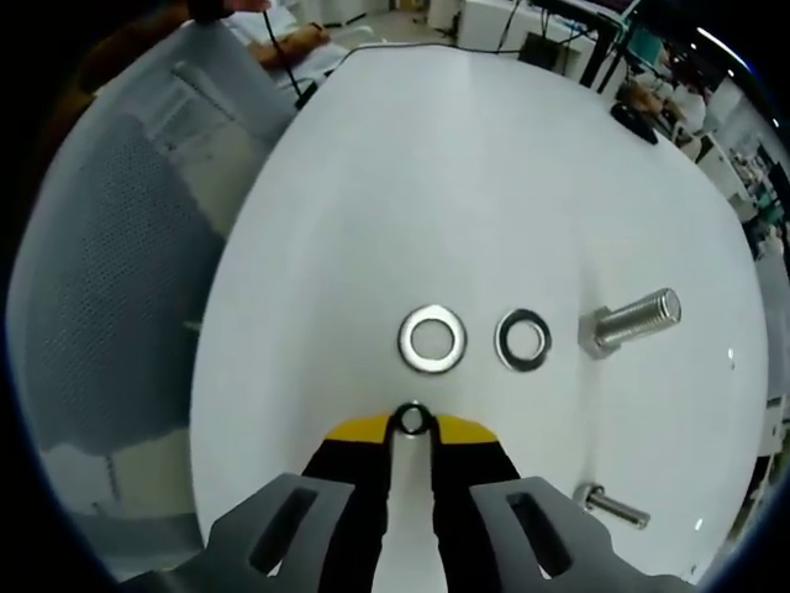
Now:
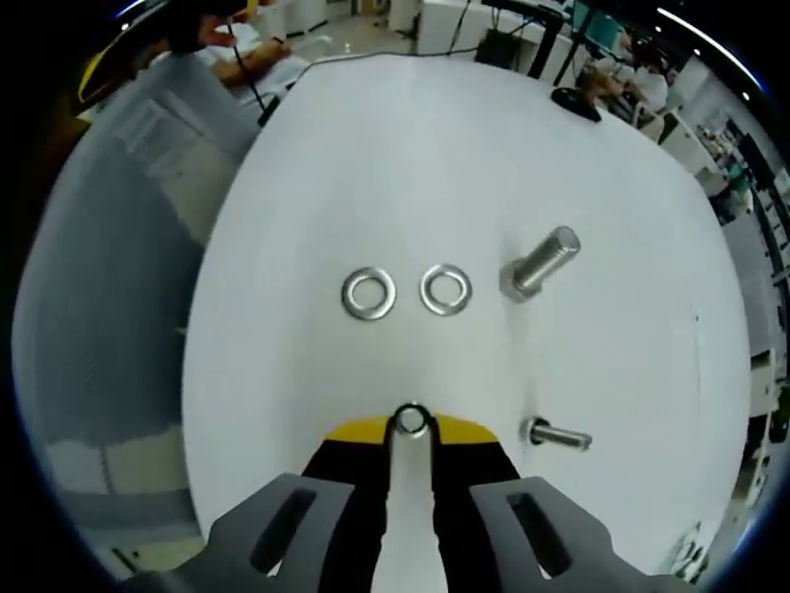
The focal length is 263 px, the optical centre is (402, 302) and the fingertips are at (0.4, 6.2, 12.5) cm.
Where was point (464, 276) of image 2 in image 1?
[543, 324]
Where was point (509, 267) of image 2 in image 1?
[590, 318]
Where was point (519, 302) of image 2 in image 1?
[595, 358]
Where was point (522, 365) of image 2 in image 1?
[589, 429]
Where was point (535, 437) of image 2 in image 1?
[590, 505]
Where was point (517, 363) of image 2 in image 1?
[585, 427]
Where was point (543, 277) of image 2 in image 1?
[630, 337]
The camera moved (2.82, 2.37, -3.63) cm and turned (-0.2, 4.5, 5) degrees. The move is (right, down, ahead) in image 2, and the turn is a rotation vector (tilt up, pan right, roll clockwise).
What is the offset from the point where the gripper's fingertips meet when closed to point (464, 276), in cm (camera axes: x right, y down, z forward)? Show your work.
Match in image 1: (543, 324)
Lens distortion: too large to triangulate
Estimated depth ≈ 17.8 cm
Right of the camera ≈ 4.3 cm
Down from the camera ≈ -1.9 cm
Offset = (right, down, depth) − fingertips = (4.3, -1.9, 17.8) − (0.4, 6.2, 12.5) = (3.9, -8.1, 5.3) cm
Would the fingertips close on that exact spot? no
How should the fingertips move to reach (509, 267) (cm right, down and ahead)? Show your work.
Match in image 1: (590, 318)
Lens distortion: too large to triangulate
Estimated depth ≈ 17.5 cm
Right of the camera ≈ 7.6 cm
Down from the camera ≈ -2.5 cm
Offset = (right, down, depth) − fingertips = (7.6, -2.5, 17.5) − (0.4, 6.2, 12.5) = (7.2, -8.7, 5.0) cm
Would the fingertips close on that exact spot? no
